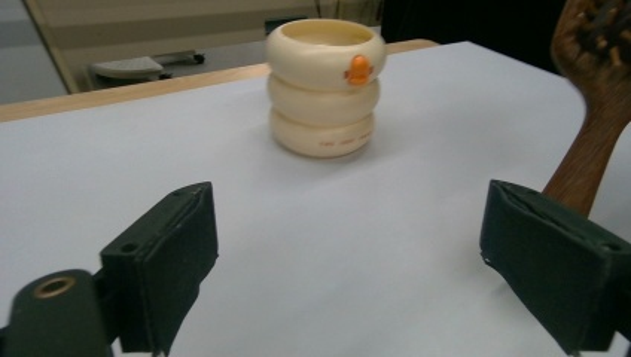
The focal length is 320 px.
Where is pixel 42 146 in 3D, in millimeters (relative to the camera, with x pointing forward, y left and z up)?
(291, 248, 28)

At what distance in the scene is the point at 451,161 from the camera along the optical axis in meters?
0.300

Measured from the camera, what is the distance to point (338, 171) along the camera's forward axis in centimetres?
28.1

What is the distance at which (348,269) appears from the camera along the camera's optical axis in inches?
8.02

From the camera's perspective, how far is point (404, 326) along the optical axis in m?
0.177

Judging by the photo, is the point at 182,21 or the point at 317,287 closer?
the point at 317,287

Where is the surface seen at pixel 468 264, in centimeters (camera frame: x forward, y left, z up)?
(21.1, -10.1, -5.7)

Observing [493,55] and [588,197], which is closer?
[588,197]

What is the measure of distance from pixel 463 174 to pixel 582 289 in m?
0.236

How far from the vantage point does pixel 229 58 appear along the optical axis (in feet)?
6.708

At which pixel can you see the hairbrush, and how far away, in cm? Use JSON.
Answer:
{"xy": [594, 112], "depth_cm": 16.1}

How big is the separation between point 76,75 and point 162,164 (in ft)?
4.168

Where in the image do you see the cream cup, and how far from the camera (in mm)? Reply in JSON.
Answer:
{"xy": [328, 85], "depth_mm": 245}

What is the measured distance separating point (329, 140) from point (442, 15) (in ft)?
3.814

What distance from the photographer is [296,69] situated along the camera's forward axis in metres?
0.244

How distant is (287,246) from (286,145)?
10.9 centimetres

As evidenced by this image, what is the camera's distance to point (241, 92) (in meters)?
0.391

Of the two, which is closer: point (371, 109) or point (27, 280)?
point (27, 280)

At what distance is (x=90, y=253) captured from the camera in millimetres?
205
